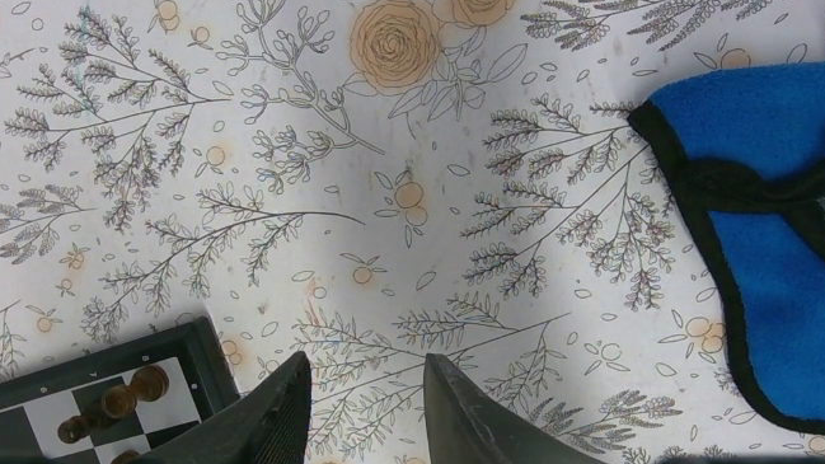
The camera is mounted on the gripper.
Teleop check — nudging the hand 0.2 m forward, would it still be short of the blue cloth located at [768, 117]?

no

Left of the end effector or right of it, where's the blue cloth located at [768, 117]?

right

